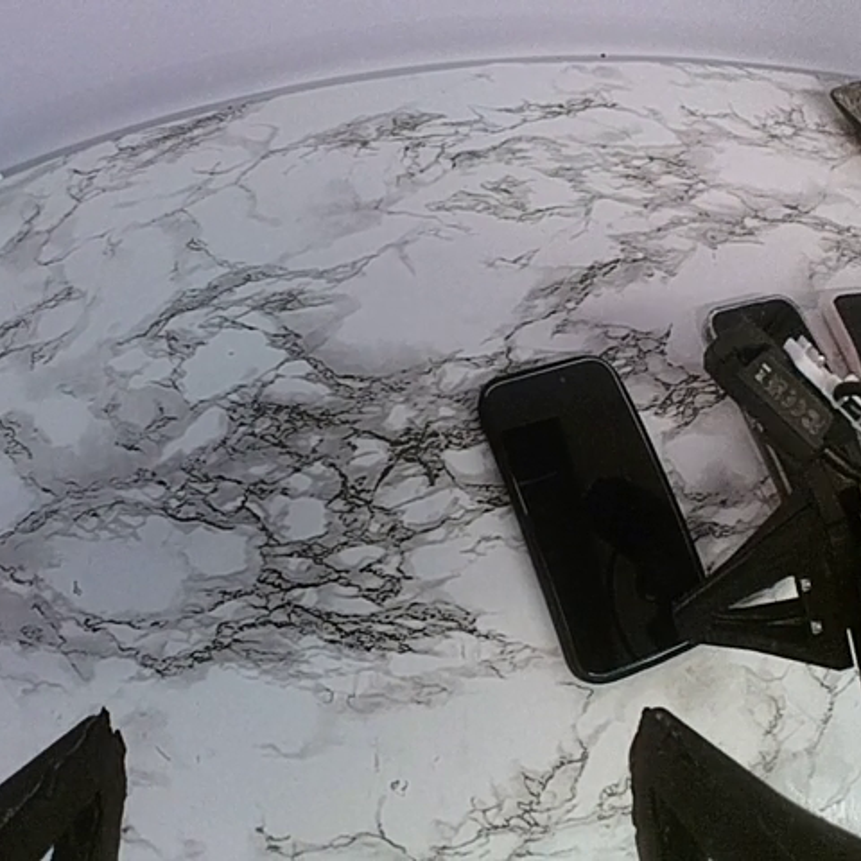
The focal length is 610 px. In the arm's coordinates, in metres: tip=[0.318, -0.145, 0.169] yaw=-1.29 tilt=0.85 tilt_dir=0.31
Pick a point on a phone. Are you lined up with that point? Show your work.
Phone: pixel (592, 494)
Where the gripper would land if it went straight down: (393, 719)
Error right in the picture ~ 0.094 m
Error up in the picture ~ 0.096 m
Picture right, in the arm's axes = (cos(yaw), sin(yaw)) = (cos(-1.29), sin(-1.29)) = (0.277, -0.961)
Picture up, in the arm's axes = (-sin(yaw), cos(yaw)) = (0.961, 0.277)
Move = error right * picture right + error up * picture up = 0.094 * (0.277, -0.961) + 0.096 * (0.961, 0.277) = (0.118, -0.064) m
Goal = tip + move = (0.318, -0.145) + (0.118, -0.064) = (0.436, -0.209) m
Length of the move = sqrt(0.118**2 + (-0.064)**2) = 0.134 m
Lined up (within 0.02 m)? 0.134 >= 0.02, so no
